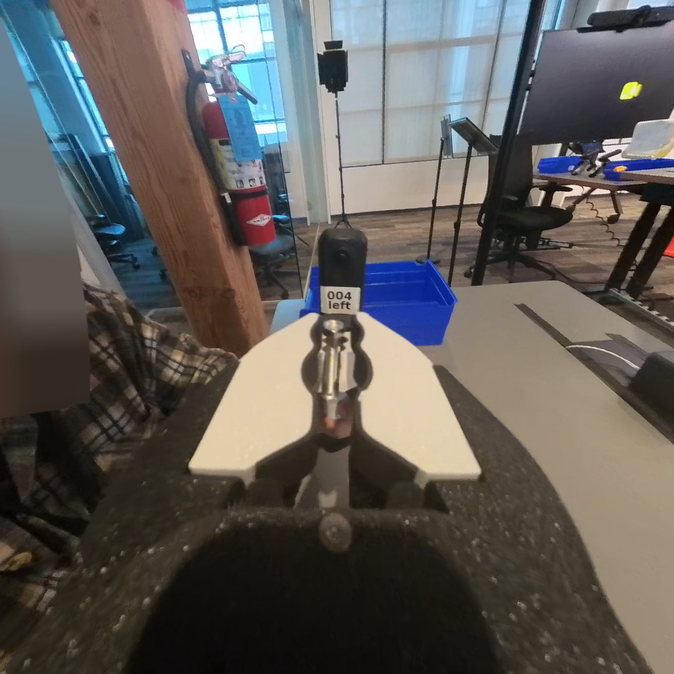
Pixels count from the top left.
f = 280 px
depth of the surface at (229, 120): 0.59 meters.
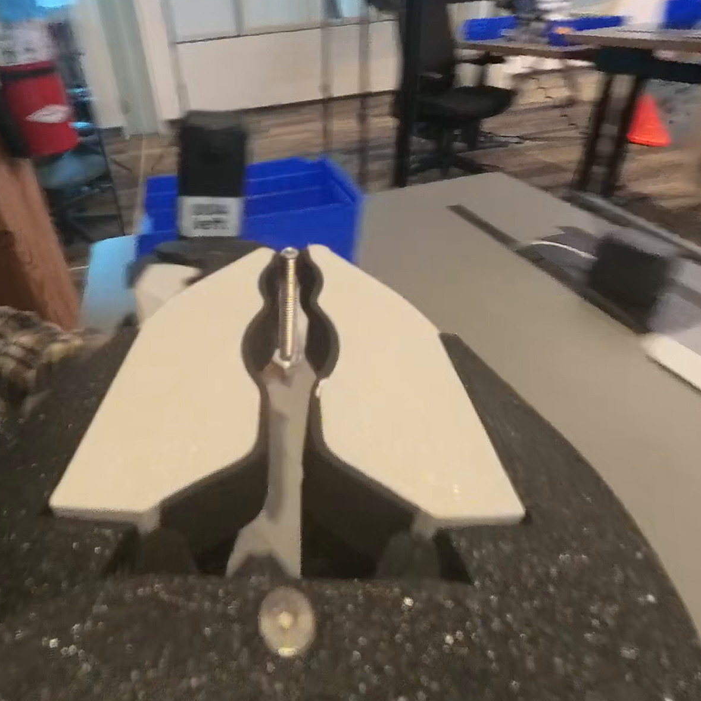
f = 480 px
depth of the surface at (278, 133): 4.02 meters.
